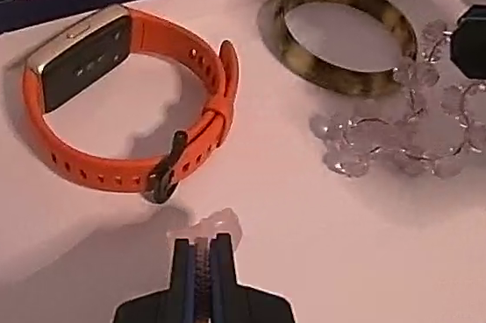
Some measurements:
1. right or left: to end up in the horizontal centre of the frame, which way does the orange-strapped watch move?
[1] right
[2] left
[1] right
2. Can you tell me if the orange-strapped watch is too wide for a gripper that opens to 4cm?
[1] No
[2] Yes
[2] Yes
